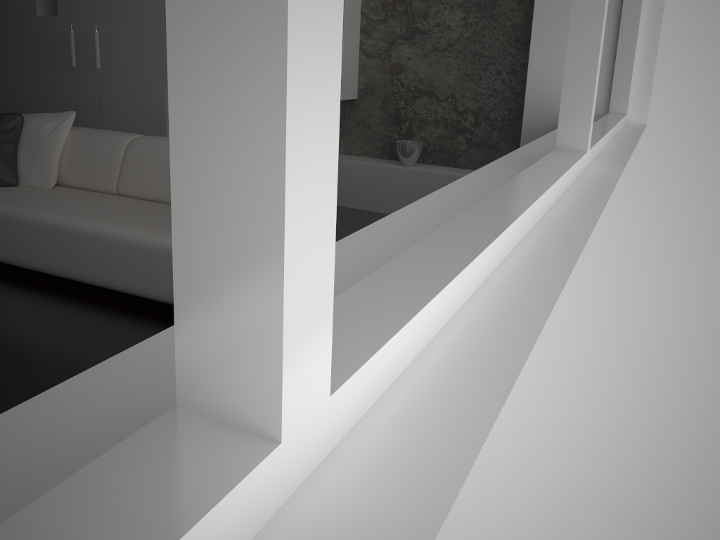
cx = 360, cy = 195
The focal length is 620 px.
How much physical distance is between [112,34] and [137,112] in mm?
779

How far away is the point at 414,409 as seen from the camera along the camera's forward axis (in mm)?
660

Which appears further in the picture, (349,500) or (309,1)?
(349,500)

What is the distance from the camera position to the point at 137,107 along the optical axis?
235 inches

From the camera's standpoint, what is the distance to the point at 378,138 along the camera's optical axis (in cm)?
518

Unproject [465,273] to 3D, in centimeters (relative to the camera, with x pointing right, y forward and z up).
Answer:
(16, 93, -12)

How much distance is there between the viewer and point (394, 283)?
86 cm

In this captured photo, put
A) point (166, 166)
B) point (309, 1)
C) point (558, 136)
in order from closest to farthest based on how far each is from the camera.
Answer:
point (309, 1)
point (558, 136)
point (166, 166)

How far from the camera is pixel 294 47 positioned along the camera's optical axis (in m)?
0.44

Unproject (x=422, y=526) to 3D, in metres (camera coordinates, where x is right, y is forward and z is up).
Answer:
(0.05, 0.50, -0.27)

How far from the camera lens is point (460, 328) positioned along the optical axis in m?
0.86

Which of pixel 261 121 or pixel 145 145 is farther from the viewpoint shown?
pixel 145 145

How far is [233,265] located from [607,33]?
13.3ft

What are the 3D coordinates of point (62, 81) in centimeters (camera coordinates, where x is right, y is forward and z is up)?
(-305, 635, 118)

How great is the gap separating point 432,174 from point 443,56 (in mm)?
923

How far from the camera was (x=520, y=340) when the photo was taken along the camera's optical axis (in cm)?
83

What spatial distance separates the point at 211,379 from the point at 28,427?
23 cm

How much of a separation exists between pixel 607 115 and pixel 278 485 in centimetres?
376

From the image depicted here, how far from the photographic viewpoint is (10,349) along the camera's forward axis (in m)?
2.54

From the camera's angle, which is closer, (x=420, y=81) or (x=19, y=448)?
(x=19, y=448)

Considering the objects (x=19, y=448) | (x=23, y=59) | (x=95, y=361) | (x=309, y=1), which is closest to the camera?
(x=309, y=1)

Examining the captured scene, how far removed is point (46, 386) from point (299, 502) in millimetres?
2122

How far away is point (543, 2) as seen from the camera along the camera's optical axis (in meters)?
4.15
